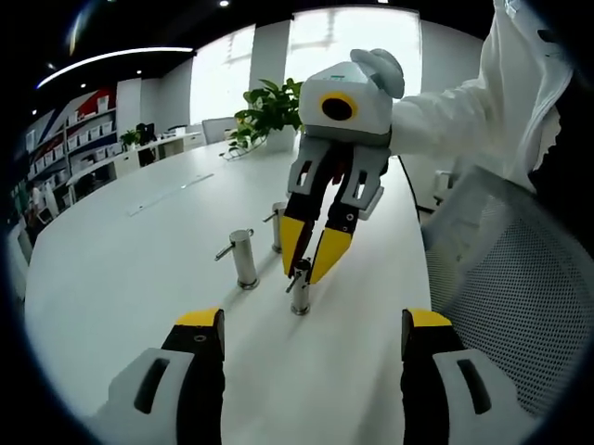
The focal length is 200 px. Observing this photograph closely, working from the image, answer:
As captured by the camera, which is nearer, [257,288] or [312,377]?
[312,377]

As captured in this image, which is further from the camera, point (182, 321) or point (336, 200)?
point (336, 200)

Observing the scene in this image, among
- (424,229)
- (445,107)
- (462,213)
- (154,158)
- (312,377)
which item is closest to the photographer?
(312,377)

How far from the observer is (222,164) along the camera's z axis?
0.637 metres

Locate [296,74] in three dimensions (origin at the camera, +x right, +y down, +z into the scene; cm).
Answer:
(-18.0, -203.9, 205.4)

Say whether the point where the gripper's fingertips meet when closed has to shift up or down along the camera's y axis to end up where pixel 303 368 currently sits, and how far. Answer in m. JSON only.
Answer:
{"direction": "down", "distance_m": 0.058}

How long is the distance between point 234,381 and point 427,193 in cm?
252.3

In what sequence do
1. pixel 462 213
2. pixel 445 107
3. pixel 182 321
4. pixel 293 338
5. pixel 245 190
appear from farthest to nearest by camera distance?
1. pixel 245 190
2. pixel 462 213
3. pixel 445 107
4. pixel 293 338
5. pixel 182 321

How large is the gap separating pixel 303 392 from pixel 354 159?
196mm

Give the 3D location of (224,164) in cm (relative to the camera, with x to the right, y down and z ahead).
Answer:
(-31.0, -22.5, 63.9)

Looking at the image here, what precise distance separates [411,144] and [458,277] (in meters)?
0.203

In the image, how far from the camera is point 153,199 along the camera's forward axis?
37.9 centimetres

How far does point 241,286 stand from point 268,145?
779 mm

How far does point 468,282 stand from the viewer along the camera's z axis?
0.201 metres

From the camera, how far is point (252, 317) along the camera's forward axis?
0.170 metres

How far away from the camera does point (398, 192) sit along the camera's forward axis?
1.635 ft

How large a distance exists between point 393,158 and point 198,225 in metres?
1.011

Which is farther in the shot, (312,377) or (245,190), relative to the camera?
(245,190)

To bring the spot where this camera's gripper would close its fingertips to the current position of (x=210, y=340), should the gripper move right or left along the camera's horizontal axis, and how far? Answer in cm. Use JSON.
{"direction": "left", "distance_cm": 4.8}

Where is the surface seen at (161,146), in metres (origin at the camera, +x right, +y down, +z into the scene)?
(-2.729, -1.460, 2.612)

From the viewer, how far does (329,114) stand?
0.420ft

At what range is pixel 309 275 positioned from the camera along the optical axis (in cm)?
15.1

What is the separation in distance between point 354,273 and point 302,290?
0.095m

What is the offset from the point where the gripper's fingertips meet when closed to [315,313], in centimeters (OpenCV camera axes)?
(0.2, 2.7, 6.5)

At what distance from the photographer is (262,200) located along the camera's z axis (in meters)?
0.389

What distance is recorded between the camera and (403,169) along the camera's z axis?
2.527ft

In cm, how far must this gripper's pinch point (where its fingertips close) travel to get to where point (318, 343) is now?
5.9
